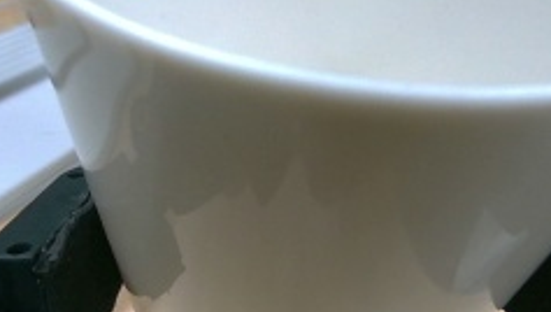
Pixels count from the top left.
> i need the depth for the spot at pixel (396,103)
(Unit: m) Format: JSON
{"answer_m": 0.037}
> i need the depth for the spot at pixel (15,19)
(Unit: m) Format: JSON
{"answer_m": 0.448}
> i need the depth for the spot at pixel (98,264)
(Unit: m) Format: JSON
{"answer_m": 0.084}
